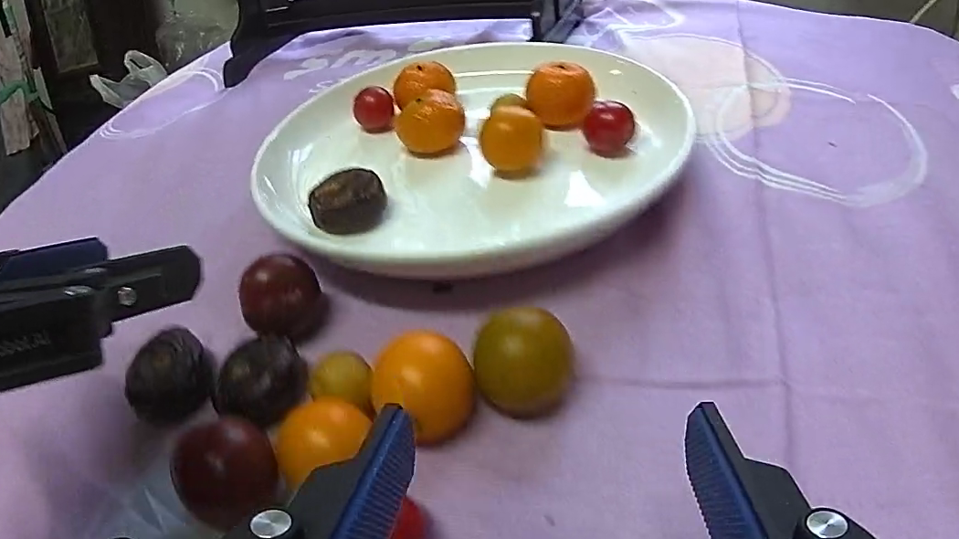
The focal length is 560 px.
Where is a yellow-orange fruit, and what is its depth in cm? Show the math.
Location: (513, 139)
Edge pixels: (511, 106), (511, 178)
Apparent size = 178 - 106 = 72 px
Real size: about 4.0 cm
Distance from the camera = focal length * real size / apparent size = 560 * 4.0 / 72 = 31.1 cm
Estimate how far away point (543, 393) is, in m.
0.190
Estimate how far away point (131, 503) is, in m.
0.170
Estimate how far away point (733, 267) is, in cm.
25.2
